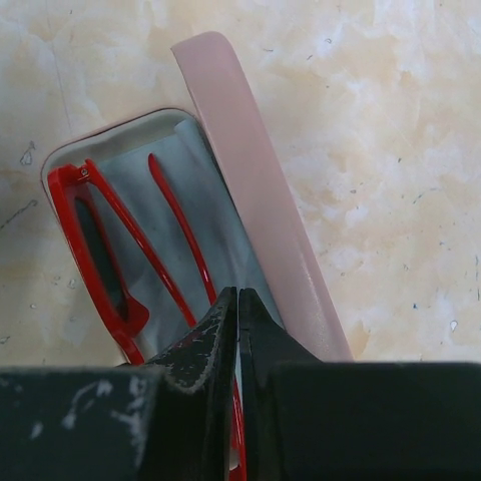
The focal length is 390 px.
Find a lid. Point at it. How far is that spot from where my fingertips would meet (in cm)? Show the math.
Where the fingertips would meet: pixel (238, 297), depth ≈ 14.9 cm
Lid: pixel (206, 59), depth ≈ 9.4 cm
Ahead = object depth - fingertip depth = 9.4 - 14.9 = -5.5 cm
Right of the fingertips ≈ -0.6 cm
Down from the fingertips ≈ -6.5 cm
Total distance = √(ahead² + right² + down²) = √((-5.5)² + (-0.6)² + (-6.5)²) = 8.5 cm
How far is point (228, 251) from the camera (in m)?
0.17
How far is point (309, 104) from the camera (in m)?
0.18
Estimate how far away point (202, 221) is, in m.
0.17
